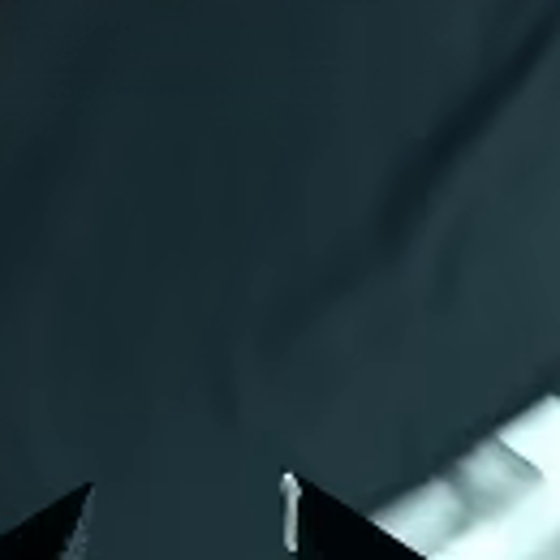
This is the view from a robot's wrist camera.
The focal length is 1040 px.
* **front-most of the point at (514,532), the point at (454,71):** the point at (454,71)
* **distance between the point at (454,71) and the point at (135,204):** 122 mm
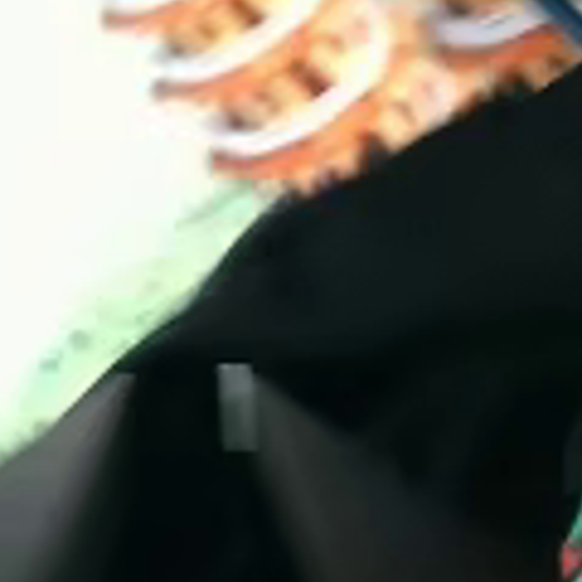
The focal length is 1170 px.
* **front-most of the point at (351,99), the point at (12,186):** the point at (12,186)
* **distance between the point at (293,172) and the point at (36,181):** 126 mm
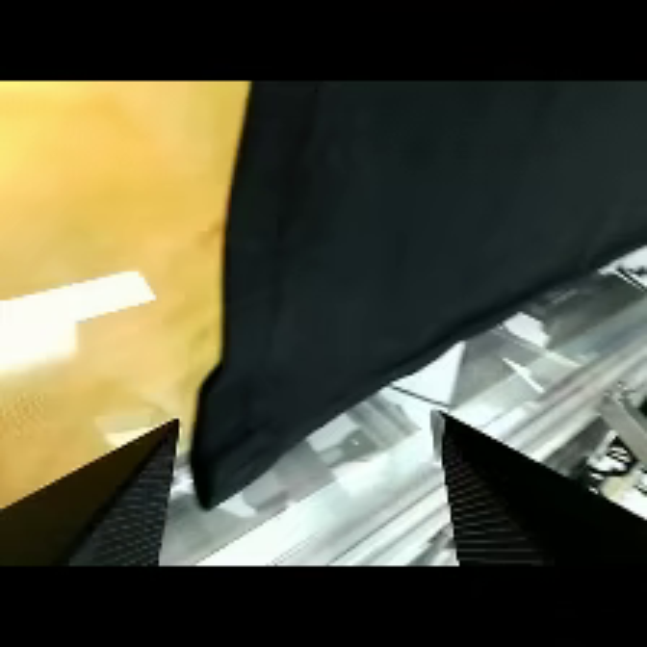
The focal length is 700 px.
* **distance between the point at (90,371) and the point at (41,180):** 47 mm
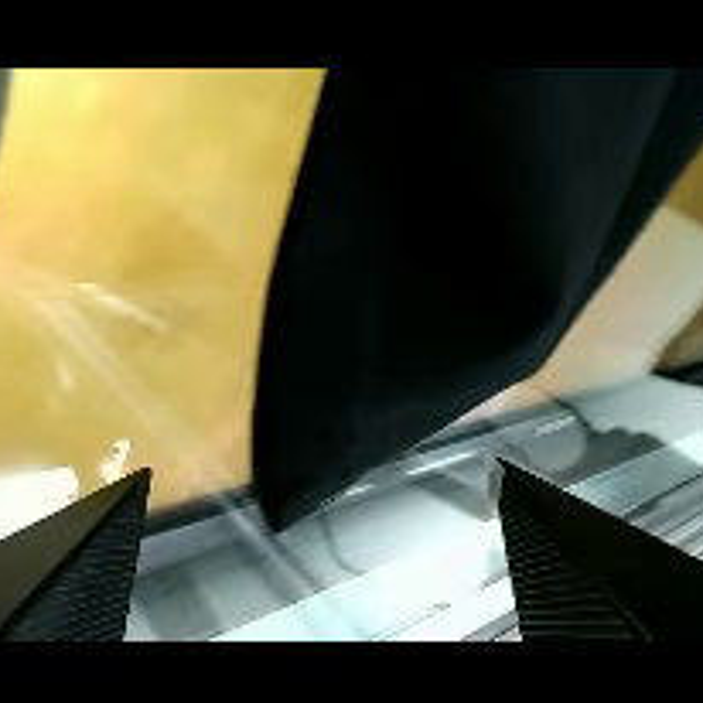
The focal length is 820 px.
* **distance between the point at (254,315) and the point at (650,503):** 324 mm
